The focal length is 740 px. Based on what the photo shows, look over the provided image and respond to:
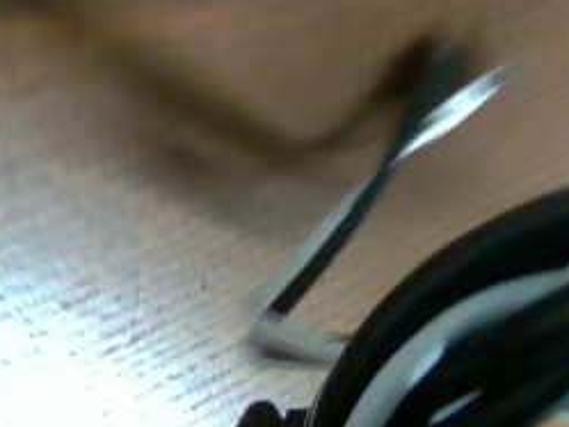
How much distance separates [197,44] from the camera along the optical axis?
0.176m

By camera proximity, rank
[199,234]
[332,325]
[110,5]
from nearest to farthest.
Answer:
[110,5]
[199,234]
[332,325]

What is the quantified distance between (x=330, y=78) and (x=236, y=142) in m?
0.030

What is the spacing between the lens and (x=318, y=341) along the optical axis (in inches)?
8.39

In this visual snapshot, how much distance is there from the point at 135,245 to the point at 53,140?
0.032m

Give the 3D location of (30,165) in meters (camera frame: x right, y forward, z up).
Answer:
(-0.055, 0.167, 0.011)

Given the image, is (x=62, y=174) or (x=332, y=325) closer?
(x=62, y=174)

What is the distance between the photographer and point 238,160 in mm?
188

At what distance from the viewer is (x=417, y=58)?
20.4 centimetres

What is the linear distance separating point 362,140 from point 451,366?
0.129 metres

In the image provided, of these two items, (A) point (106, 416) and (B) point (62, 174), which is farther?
(A) point (106, 416)

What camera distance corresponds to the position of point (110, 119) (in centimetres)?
17.2

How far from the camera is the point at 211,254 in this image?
19.2 cm

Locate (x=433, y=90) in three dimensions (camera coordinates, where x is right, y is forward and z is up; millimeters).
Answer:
(43, 209, 35)

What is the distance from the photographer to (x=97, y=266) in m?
0.179

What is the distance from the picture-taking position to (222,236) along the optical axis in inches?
7.54

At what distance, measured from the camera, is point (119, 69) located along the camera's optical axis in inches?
6.68

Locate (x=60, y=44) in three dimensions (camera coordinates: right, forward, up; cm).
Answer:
(-4.8, 16.3, 3.7)

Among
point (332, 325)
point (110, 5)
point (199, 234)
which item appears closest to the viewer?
point (110, 5)

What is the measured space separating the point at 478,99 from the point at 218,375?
10.9cm

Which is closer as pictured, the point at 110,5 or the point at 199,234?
the point at 110,5

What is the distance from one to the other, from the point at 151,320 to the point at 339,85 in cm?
7.7
